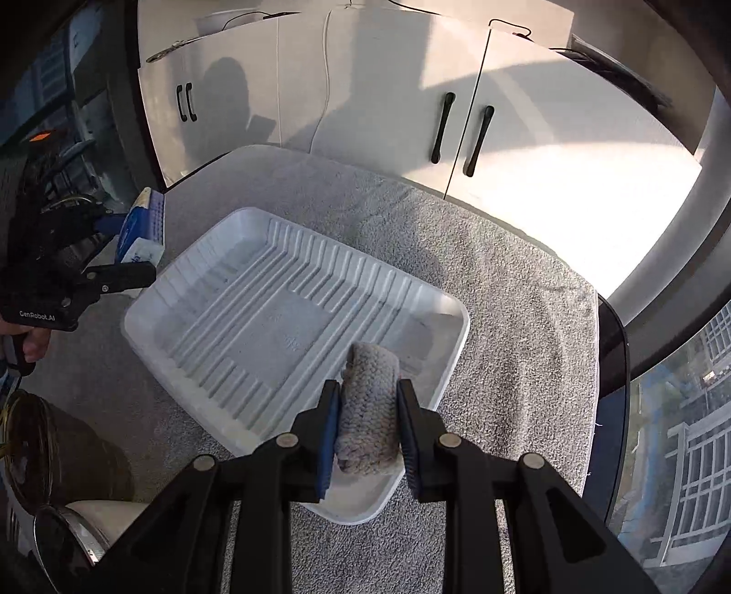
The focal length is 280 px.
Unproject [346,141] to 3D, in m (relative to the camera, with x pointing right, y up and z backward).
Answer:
(-0.037, 0.335, -0.460)

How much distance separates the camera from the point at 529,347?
0.821 feet

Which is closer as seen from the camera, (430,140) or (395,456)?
(395,456)

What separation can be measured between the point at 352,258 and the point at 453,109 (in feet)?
1.024

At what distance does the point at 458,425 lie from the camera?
204 millimetres

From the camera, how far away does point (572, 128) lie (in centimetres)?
24.9

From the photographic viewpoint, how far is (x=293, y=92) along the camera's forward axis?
41.0 centimetres

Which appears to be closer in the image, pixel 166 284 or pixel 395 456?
pixel 395 456

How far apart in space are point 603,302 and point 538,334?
0.187m

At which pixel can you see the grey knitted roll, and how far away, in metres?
(368,407), 0.102 metres

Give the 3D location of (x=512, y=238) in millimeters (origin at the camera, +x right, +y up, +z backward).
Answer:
(206, 111, -345)

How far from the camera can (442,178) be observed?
43.3cm

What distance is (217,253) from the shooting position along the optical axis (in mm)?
273

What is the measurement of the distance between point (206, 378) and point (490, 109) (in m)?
0.484

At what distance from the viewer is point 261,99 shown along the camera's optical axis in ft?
1.464

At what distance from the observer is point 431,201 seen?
37.1cm

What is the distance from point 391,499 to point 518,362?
0.167 m

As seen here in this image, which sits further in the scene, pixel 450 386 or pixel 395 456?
pixel 450 386
